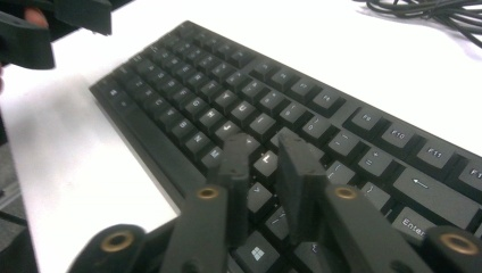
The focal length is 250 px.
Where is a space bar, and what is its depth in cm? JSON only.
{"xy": [187, 179], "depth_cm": 15.2}
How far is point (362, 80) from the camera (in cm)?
19.5
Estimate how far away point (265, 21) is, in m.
0.276
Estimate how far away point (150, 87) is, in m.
0.219
